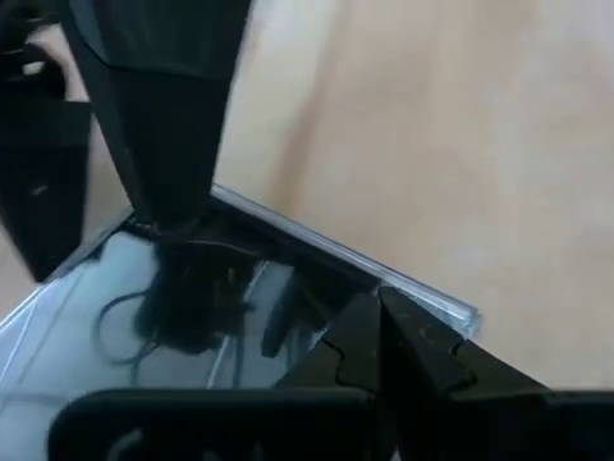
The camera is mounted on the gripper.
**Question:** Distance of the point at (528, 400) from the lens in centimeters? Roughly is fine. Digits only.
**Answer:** 4

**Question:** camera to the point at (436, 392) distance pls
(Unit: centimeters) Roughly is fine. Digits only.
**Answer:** 6

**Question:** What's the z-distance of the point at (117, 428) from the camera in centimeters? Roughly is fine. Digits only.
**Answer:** 4

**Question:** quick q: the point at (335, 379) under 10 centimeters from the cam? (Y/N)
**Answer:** Y

